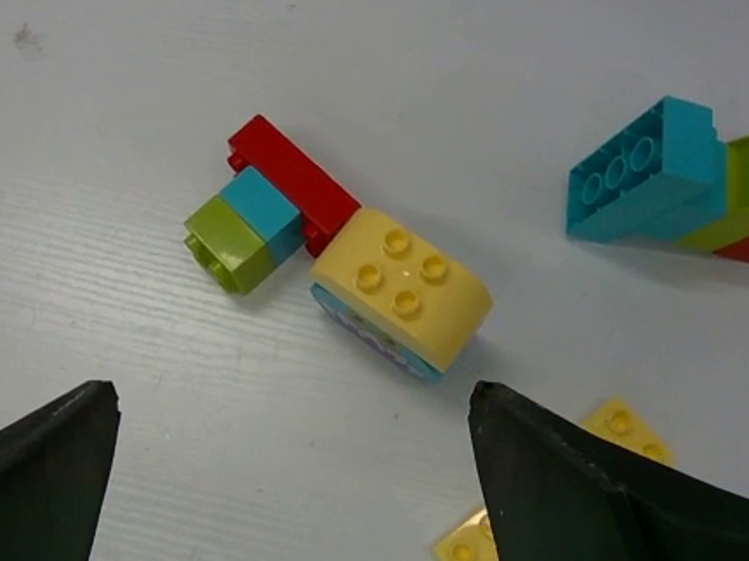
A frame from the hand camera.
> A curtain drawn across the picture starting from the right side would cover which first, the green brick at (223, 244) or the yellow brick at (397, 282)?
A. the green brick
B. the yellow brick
B
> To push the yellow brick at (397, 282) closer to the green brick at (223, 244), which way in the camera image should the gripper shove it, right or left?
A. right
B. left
B
